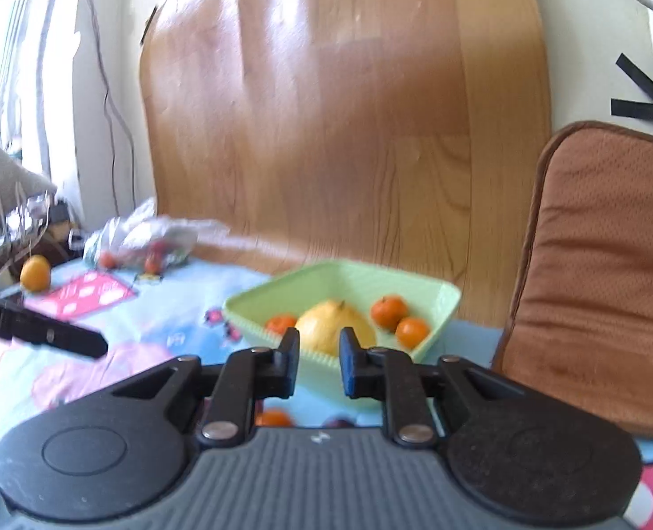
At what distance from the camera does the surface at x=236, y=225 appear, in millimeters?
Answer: 570 mm
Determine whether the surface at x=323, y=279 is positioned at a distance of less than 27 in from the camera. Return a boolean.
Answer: True
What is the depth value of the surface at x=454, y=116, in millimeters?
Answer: 304 mm
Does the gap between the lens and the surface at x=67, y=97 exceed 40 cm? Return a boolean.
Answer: True
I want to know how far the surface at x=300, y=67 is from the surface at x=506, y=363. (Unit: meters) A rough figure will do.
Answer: 0.41 m
